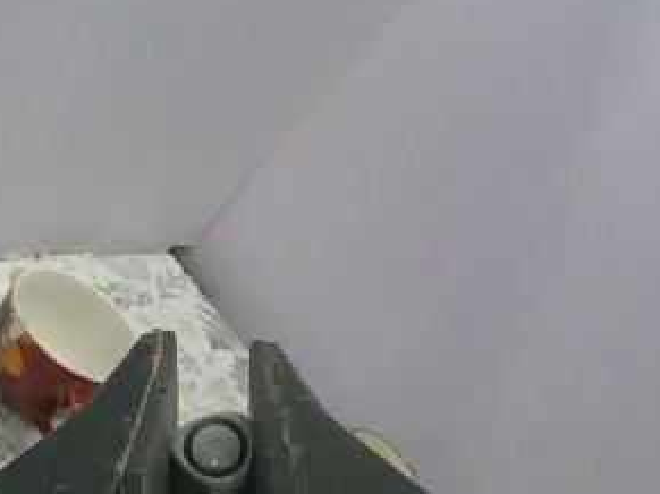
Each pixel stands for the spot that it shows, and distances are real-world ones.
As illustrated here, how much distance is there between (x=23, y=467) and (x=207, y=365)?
0.807m

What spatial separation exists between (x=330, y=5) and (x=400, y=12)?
0.128m

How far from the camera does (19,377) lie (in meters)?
0.599

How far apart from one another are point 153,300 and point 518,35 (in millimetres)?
446

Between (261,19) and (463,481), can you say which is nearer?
(261,19)

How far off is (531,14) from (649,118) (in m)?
0.150

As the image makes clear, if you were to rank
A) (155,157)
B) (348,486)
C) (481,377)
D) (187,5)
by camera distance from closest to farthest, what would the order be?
1. (348,486)
2. (187,5)
3. (155,157)
4. (481,377)

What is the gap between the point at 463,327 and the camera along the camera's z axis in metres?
0.915

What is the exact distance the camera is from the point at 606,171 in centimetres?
85.7

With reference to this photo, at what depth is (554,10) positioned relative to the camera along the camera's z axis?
34.50 inches

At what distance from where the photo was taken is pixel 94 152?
76.0cm

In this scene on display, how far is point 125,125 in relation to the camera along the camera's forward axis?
75.9cm

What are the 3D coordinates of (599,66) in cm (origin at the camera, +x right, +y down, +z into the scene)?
(24.8, -16.7, 86.0)

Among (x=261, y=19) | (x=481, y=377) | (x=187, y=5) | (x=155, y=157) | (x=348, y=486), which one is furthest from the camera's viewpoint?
(x=481, y=377)

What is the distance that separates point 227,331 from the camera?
3.166ft

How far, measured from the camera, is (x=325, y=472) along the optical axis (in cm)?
8.8

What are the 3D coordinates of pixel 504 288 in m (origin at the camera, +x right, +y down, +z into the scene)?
(0.168, 0.041, 0.898)

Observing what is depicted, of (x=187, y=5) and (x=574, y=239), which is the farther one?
(x=574, y=239)

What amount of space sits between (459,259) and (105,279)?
35.5 cm

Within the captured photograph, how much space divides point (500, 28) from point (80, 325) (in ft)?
1.658

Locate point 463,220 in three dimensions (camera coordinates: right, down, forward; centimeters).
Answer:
(13.2, -2.6, 91.5)

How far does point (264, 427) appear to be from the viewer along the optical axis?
4.09 inches

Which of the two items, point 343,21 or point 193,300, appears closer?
point 343,21
